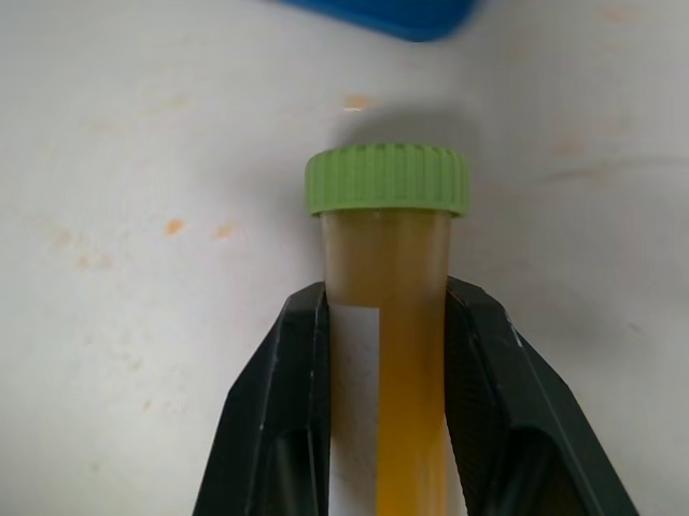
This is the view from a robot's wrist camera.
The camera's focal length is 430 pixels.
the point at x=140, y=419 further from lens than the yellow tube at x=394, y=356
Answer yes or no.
Yes
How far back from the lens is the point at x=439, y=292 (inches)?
3.3 in
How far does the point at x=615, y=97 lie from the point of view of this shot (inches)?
4.1 in
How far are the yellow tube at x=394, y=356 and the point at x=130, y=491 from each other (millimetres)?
88 mm
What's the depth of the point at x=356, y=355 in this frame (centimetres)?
8.1 cm
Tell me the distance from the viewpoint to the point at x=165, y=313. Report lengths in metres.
0.114 m
